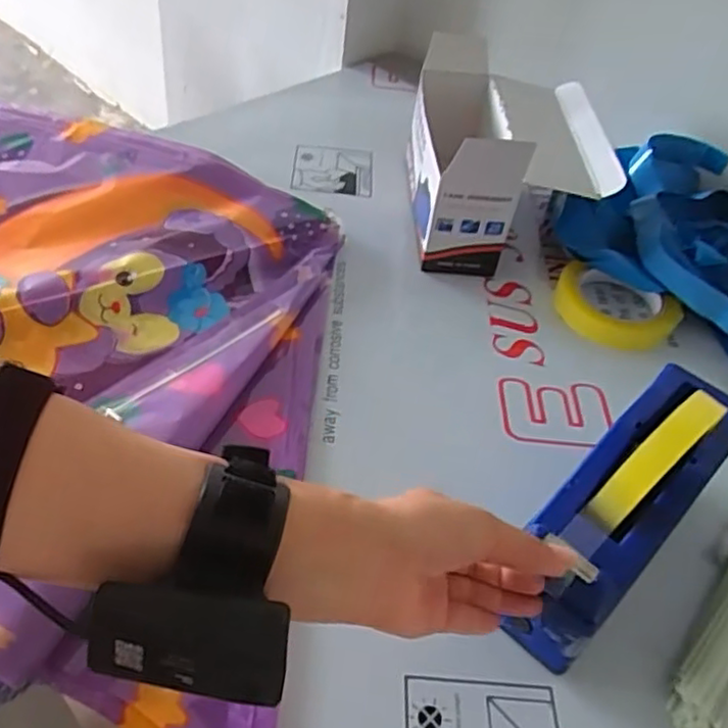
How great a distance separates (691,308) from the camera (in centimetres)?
65.5

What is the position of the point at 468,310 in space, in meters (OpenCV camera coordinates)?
(0.100, -0.051, 0.660)

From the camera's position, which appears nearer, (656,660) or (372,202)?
(656,660)

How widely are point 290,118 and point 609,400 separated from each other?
50.4 cm

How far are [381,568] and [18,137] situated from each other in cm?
73.1

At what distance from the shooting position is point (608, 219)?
731mm

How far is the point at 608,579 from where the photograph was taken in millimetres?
364

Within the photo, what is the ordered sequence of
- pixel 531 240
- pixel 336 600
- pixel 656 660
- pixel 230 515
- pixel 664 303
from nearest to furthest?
pixel 230 515, pixel 336 600, pixel 656 660, pixel 664 303, pixel 531 240

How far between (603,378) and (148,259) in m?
0.417

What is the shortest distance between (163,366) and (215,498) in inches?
12.06

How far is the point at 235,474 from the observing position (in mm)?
271

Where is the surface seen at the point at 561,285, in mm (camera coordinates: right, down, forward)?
(193, -76, 677)

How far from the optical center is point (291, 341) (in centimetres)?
58.4

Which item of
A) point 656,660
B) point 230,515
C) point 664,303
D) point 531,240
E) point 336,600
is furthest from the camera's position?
point 531,240

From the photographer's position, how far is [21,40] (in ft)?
6.370

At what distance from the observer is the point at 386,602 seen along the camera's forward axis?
0.286 meters

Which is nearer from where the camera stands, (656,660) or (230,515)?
(230,515)

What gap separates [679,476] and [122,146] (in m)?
0.622

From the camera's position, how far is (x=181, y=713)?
1.225 feet

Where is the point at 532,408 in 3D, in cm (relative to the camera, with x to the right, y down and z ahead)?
(14.2, 3.9, 57.8)

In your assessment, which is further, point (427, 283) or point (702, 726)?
point (427, 283)

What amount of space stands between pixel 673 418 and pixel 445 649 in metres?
0.197

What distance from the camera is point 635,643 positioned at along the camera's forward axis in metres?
0.433
